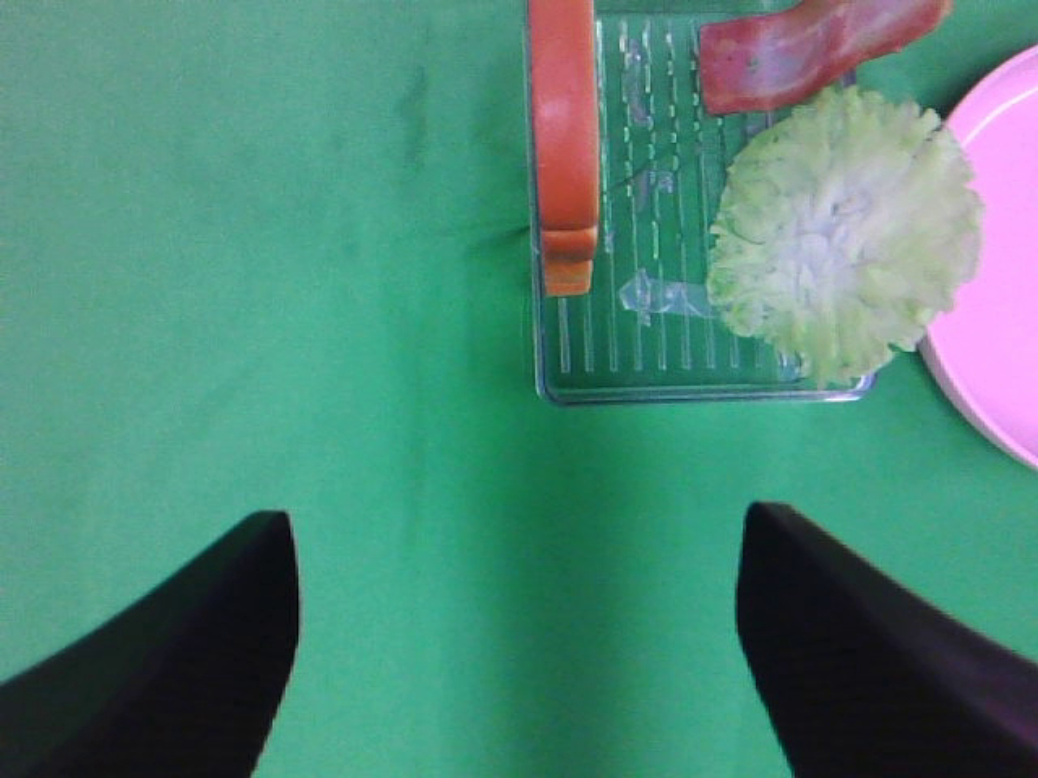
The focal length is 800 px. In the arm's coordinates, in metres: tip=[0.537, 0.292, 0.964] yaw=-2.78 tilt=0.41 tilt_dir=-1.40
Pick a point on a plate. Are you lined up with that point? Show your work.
Plate: at (978, 349)
Spot straight below the gripper: (461, 444)
Error right in the image ≈ 0.232 m
Error up in the image ≈ 0.045 m
Image right, in the arm's axes = (cos(yaw), sin(yaw)) = (cos(-2.78), sin(-2.78)) = (-0.935, -0.354)
Image up, in the arm's axes = (-sin(yaw), cos(yaw)) = (0.354, -0.935)
Move = error right × image right + error up × image up = 0.232 × (-0.935, -0.354) + 0.045 × (0.354, -0.935) = (-0.201, -0.124) m
Goal = tip + move = (0.537, 0.292) + (-0.201, -0.124) = (0.336, 0.168) m
Distance to move = √((-0.201)² + (-0.124)²) = 0.236 m
Lined up (within 0.02 m)? 0.236 ≥ 0.02, so no
